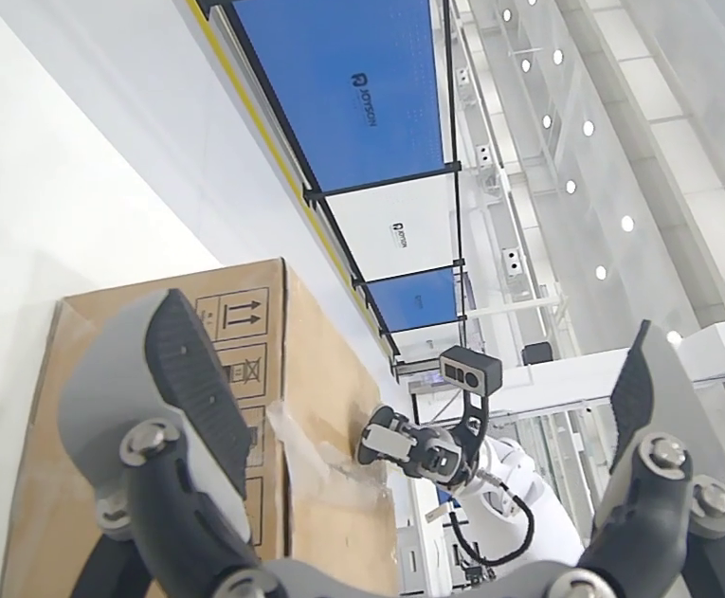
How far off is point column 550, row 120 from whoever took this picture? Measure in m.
9.31

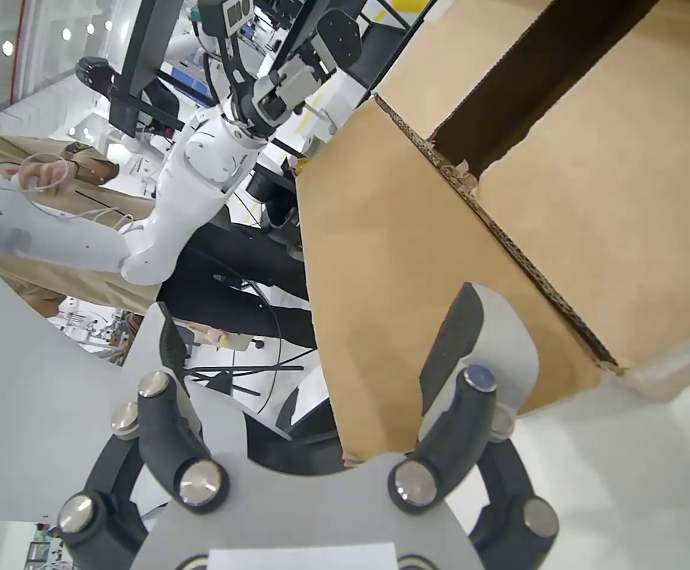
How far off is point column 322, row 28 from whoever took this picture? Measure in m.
0.30

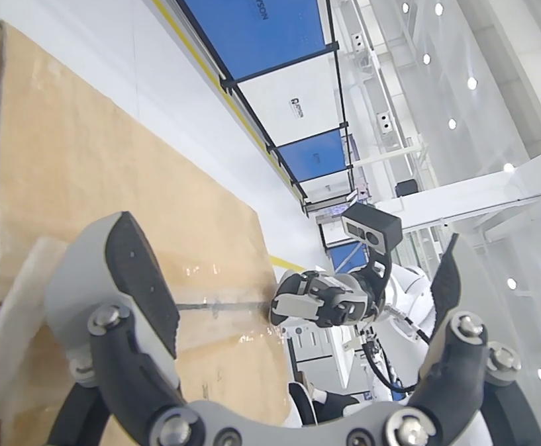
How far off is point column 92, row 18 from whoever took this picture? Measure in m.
1.48

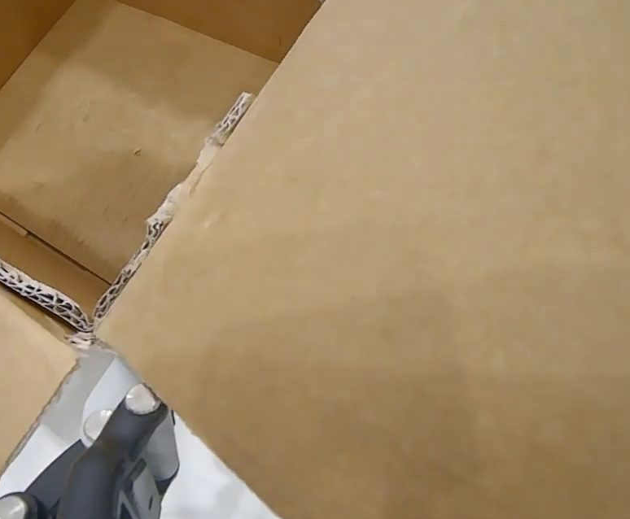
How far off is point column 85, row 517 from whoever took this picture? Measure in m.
0.06

